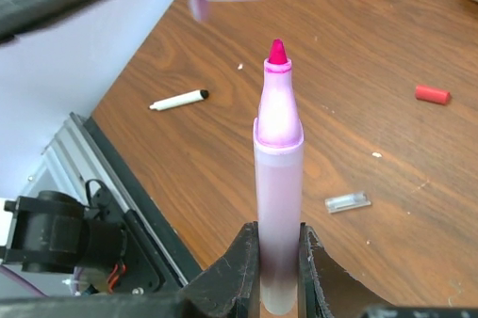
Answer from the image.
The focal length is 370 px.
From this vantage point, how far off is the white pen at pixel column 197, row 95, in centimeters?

50.4 centimeters

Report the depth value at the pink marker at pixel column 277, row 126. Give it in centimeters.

9.7 centimeters

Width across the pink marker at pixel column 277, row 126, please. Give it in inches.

0.5 inches

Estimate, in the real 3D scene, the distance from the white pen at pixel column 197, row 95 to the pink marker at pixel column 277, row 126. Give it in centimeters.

43.7 centimeters

